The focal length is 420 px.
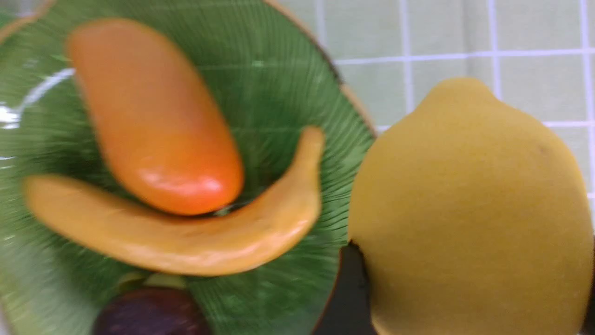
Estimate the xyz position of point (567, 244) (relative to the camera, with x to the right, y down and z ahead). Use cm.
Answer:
(5.8, 1.6, 9.5)

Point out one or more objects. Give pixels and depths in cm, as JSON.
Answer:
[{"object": "lemon", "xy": [469, 210], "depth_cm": 9.8}]

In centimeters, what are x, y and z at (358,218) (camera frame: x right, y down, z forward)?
(1.4, 1.2, 11.7)

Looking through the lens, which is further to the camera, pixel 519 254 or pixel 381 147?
pixel 381 147

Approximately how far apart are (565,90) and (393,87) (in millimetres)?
91

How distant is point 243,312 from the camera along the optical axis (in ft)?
0.832

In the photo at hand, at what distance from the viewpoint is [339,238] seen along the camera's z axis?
232 millimetres

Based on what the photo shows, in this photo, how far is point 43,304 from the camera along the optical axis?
0.849ft

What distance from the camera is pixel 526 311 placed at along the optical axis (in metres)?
0.094

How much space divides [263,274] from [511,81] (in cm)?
17.8

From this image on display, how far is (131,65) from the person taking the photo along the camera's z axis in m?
0.193

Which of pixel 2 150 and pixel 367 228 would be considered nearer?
pixel 367 228

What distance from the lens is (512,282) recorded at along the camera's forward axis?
9.5 cm

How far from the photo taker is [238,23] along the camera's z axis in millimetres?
215

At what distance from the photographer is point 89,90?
0.646ft

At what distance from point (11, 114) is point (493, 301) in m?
0.269

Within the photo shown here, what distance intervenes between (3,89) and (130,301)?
14.2 cm
